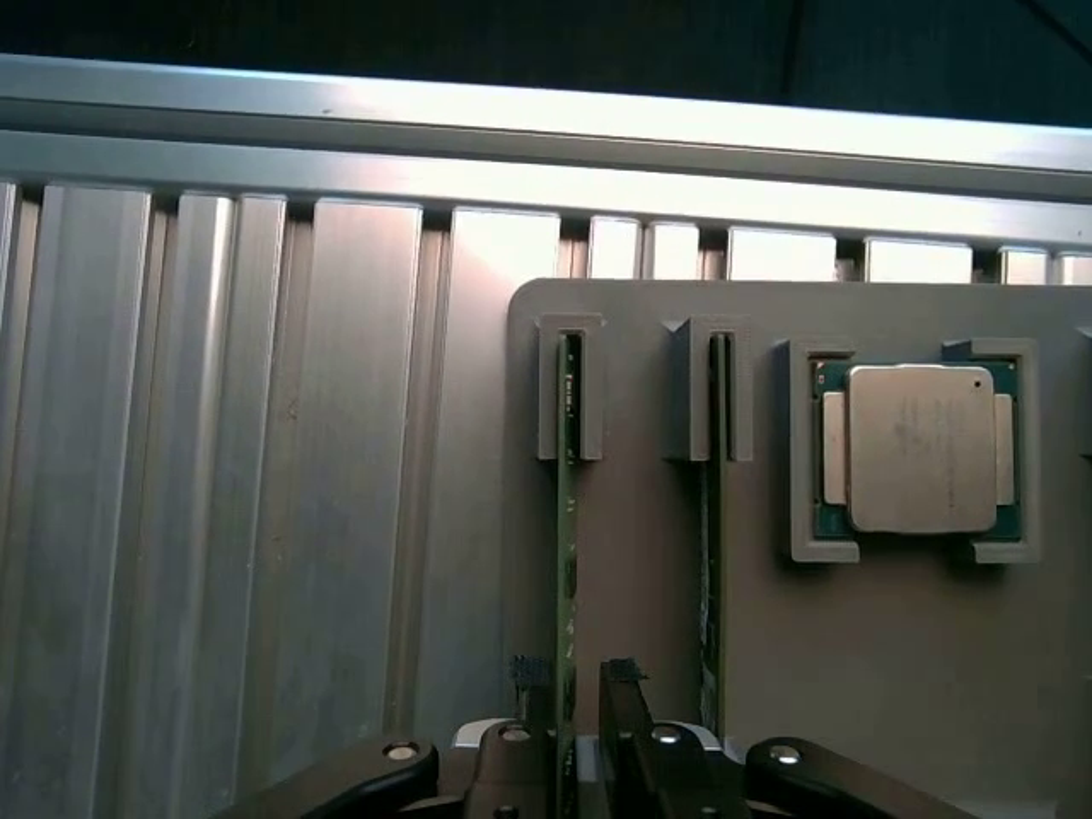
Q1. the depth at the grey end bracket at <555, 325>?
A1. Looks like 6 inches.

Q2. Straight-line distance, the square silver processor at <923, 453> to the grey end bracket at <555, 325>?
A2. Straight line: 4 inches.

